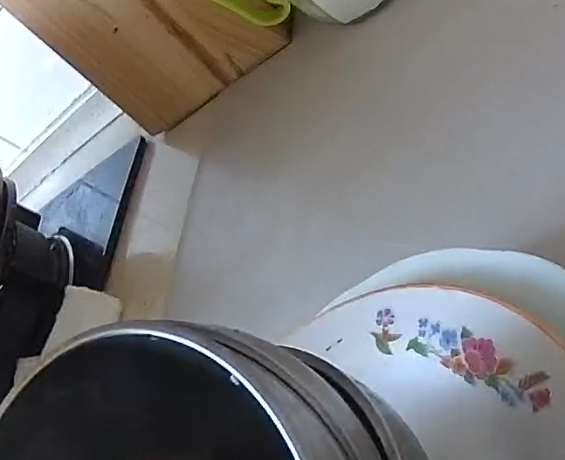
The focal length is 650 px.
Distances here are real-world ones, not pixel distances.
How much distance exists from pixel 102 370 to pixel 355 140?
0.723ft

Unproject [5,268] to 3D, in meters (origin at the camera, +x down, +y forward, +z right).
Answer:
(0.023, 0.456, -0.208)

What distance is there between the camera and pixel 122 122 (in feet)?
2.073

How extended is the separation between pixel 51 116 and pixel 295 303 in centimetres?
49.4

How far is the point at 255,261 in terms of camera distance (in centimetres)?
35.2

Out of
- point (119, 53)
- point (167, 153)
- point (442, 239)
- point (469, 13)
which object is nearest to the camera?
point (442, 239)

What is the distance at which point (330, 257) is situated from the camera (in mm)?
307

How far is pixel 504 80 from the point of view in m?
0.278

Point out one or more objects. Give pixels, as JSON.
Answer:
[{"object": "flowered white plate", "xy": [499, 386]}]

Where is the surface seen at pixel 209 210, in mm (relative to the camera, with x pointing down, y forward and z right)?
(-13, 417, -47)

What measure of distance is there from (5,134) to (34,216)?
0.163 metres

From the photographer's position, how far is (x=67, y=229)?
599 mm

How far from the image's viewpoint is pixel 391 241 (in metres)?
0.282

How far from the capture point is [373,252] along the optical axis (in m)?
0.288

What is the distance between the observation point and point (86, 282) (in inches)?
19.79

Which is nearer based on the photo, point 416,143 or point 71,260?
point 416,143

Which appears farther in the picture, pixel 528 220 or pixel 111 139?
pixel 111 139

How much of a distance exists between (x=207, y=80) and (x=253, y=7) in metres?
0.082
